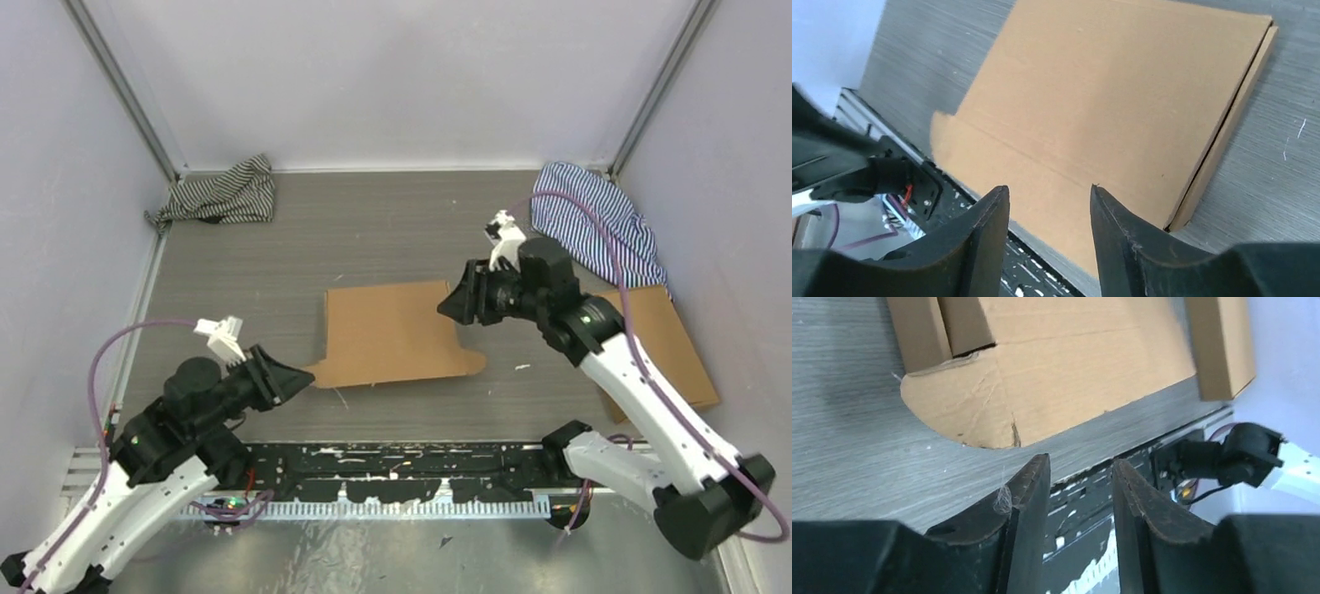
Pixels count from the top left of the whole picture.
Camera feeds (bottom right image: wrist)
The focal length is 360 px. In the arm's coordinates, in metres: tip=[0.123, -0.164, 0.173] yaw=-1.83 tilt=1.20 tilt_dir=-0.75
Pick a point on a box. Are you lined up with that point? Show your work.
Box: pixel (1046, 300)
Where the gripper would land if lowered vertically: (901, 453)
Error right in the image ≈ 0.046 m
Error up in the image ≈ 0.102 m
Image right, in the arm's axes = (cos(yaw), sin(yaw)) = (cos(-1.83), sin(-1.83)) = (-0.256, -0.967)
Image up, in the arm's axes = (-sin(yaw), cos(yaw)) = (0.967, -0.256)
Move = error right · image right + error up · image up = 0.046 · (-0.256, -0.967) + 0.102 · (0.967, -0.256) = (0.087, -0.071) m
Target = tip + move = (0.123, -0.164) + (0.087, -0.071) = (0.210, -0.235) m
Distance to move = √(0.087² + (-0.071)²) = 0.112 m
Lined up (within 0.02 m)? 0.112 ≥ 0.02, so no
